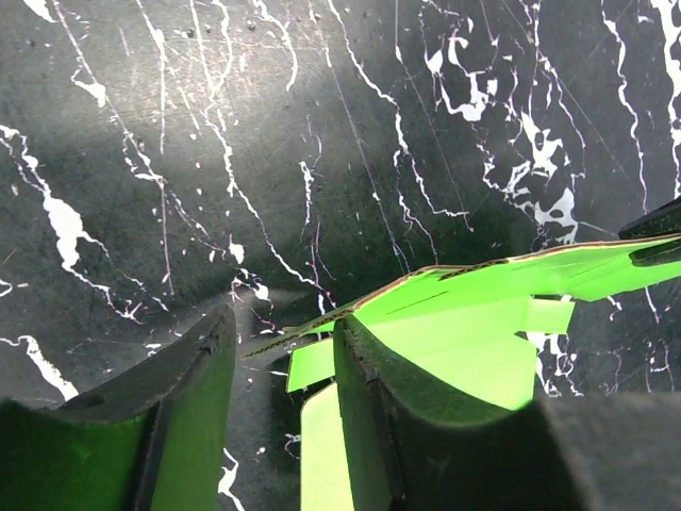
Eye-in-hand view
Of point [446, 185] and point [281, 187], the lower depth value goes to point [281, 187].
The camera depth at point [653, 95] is 27.5 cm.
The distance between the lens and point [384, 23] is 20.2 cm.
From the lens, point [259, 234] is about 19.9 cm away.
Looking at point [614, 325] and point [444, 437], what sits nearer the lens is point [444, 437].
